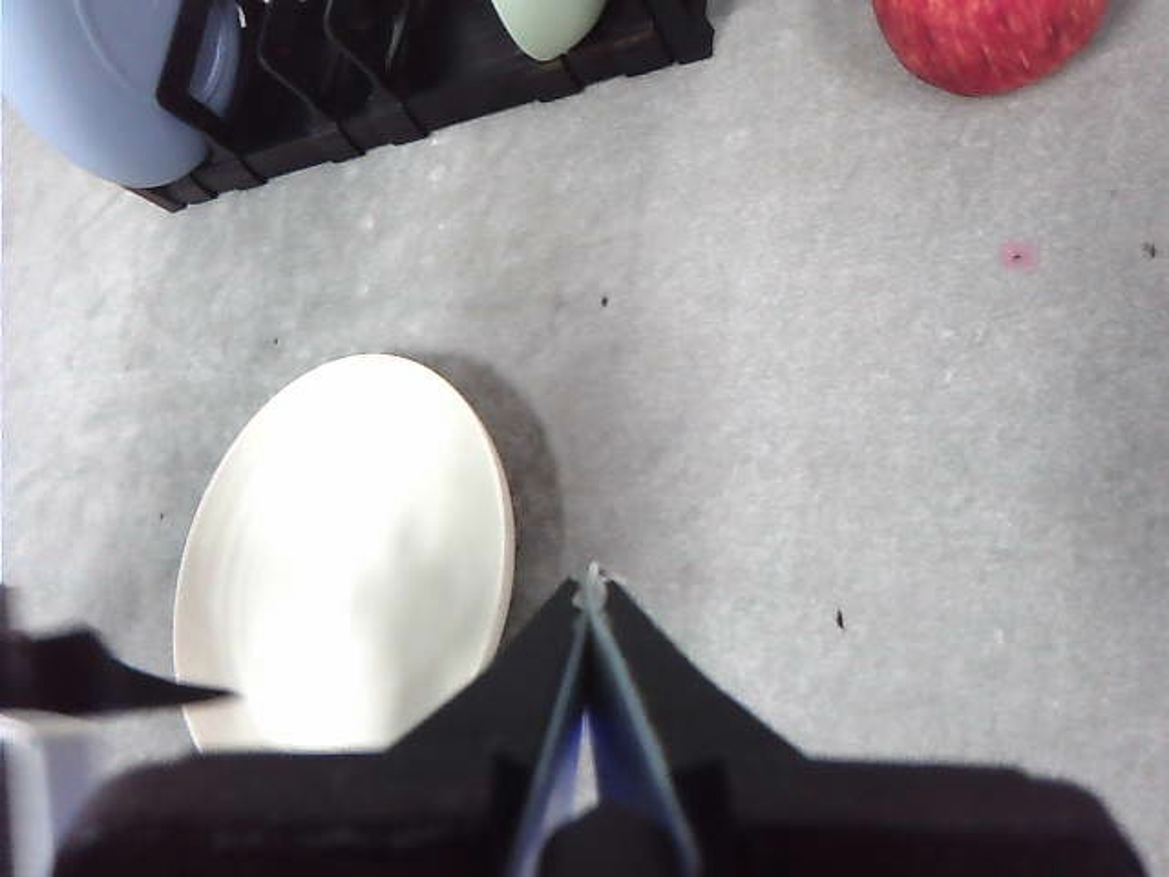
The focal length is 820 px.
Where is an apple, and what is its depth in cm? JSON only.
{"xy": [989, 37], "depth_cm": 25.4}
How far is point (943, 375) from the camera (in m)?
0.28
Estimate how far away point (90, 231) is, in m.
0.63
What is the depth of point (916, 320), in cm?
28.7
